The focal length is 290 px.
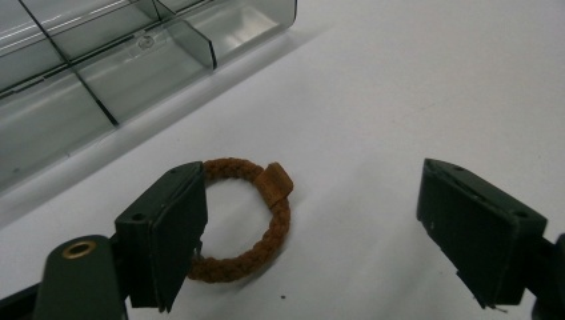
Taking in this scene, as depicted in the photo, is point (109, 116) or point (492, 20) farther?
point (492, 20)

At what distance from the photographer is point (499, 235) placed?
0.062m

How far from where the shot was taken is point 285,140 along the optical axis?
0.472 feet

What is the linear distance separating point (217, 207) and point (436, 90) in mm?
134

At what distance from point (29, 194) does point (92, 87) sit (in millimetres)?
65

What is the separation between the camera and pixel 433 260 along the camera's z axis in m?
0.113

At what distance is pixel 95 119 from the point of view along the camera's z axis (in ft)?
0.493

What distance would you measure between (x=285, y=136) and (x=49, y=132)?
0.120 m

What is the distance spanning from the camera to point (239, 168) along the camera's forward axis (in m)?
0.129

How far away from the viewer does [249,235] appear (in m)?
0.118

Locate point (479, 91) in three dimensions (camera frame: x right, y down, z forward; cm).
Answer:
(10.9, -3.8, 16.0)

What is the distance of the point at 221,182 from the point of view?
13.2 centimetres

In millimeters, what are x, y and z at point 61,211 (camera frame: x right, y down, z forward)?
(-97, 22, 126)

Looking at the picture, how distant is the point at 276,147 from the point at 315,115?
0.029 m

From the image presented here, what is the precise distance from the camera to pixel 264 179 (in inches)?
4.80

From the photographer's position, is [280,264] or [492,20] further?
[492,20]

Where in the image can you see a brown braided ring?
(249, 220)
